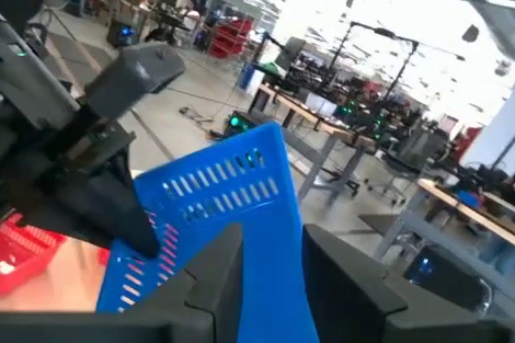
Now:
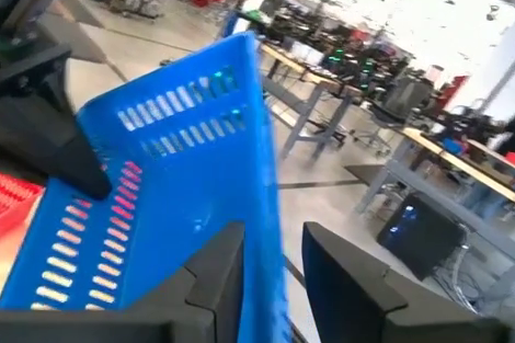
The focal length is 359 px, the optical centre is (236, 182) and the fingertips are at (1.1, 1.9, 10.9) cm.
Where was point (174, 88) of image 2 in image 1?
[213, 164]
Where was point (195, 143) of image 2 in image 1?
[226, 208]
